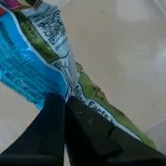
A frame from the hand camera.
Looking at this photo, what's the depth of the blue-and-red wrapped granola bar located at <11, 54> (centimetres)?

Approximately 9.6 cm.

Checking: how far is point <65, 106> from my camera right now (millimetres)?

Approximately 94 mm.

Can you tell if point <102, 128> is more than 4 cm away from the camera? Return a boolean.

True

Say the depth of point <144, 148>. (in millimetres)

Approximately 67 mm.

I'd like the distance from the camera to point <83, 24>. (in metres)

Approximately 0.188 m.

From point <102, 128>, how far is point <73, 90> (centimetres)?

Approximately 3.6 cm.

